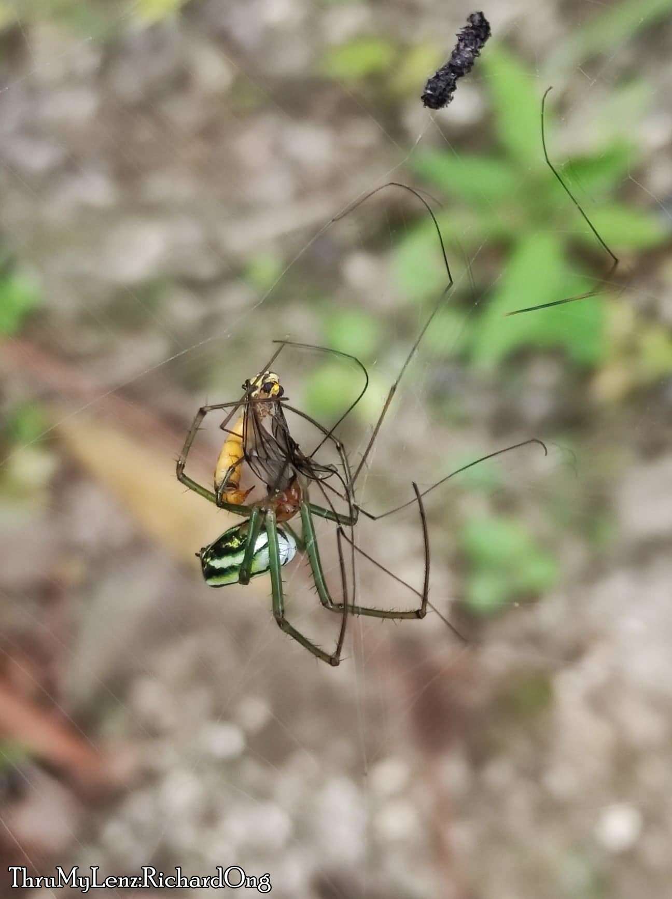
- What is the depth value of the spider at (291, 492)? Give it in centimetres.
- That's 6.8 centimetres.
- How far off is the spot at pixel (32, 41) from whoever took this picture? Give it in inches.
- 3.2 inches from the camera.
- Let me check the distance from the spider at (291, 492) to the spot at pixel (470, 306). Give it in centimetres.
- Estimated: 2.1 centimetres.
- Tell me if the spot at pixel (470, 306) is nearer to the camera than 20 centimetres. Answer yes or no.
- yes
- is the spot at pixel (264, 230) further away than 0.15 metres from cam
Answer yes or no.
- no
